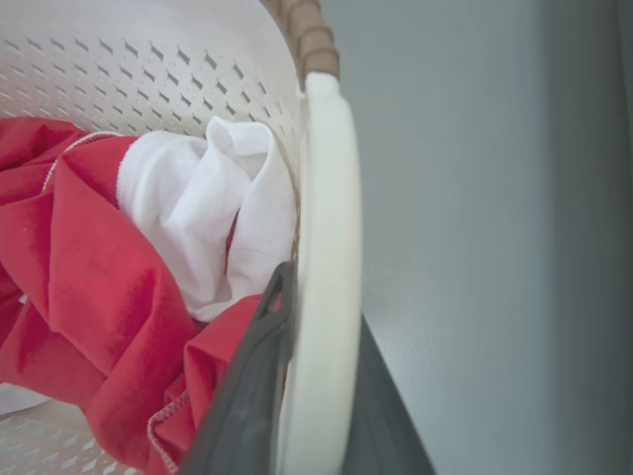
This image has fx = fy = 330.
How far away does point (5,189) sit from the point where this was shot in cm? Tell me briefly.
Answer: Looks like 15.5 centimetres.
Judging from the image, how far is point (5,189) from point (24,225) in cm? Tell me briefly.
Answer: Looks like 3.3 centimetres.
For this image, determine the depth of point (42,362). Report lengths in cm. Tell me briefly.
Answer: The camera is 14.5 centimetres from point (42,362).
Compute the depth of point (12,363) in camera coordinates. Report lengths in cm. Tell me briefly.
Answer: 14.0 centimetres, roughly.
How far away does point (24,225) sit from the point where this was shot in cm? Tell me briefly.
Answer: Point (24,225) sits about 14.0 centimetres away.
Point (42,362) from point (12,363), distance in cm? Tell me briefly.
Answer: Just about 1.1 centimetres.
